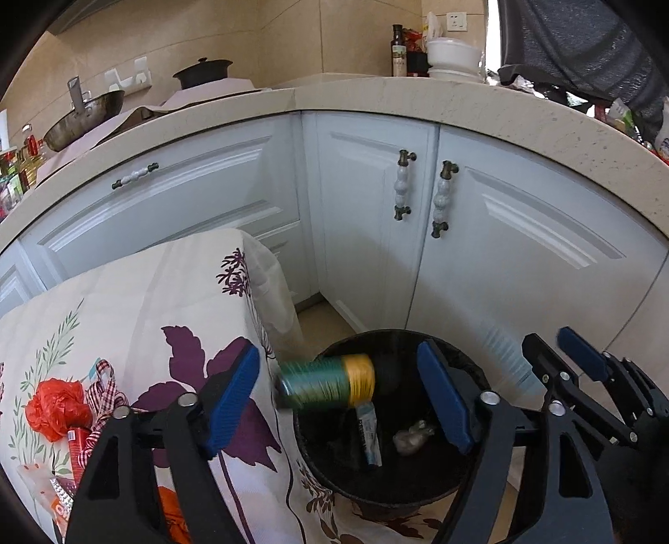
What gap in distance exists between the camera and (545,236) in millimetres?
230

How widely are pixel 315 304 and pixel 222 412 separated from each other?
2.992 ft

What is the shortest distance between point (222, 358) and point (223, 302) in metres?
0.06

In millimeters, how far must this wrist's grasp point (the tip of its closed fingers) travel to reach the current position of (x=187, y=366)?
114

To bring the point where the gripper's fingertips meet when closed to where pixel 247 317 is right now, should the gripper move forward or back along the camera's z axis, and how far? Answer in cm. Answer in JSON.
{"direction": "forward", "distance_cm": 6.6}

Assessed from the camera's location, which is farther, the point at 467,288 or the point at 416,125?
the point at 467,288

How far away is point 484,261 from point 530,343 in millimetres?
224

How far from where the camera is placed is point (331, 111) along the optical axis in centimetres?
45.2

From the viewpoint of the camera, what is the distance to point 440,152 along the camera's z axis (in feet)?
1.02

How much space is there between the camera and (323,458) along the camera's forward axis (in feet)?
0.91

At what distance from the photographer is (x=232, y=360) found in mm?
161

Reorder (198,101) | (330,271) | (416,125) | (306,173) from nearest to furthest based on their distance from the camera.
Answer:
(416,125)
(198,101)
(306,173)
(330,271)

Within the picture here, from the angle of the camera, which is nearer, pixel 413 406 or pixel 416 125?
pixel 416 125

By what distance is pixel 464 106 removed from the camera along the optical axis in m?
0.22

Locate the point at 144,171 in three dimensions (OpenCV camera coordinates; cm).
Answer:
(-40.4, -22.9, 38.7)

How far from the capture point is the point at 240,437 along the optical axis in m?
0.12

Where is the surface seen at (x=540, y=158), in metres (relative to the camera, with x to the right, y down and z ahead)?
(0.222, -0.134, 0.190)

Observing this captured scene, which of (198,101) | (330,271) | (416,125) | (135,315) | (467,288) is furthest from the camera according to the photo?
(330,271)

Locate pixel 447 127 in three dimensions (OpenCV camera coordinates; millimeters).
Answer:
(148, -208, 278)

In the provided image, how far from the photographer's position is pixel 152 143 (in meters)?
0.37

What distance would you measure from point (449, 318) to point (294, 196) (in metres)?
0.51

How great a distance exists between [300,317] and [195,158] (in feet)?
2.17

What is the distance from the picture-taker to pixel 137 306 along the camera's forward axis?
20.1cm

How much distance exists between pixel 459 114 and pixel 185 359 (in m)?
0.37

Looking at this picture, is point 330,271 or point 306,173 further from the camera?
point 330,271

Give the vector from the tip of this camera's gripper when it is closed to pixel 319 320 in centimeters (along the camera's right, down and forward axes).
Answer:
(-6.8, 10.8, 79.7)

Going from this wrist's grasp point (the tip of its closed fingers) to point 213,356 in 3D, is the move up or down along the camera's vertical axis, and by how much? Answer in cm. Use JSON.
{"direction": "down", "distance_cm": 1.9}
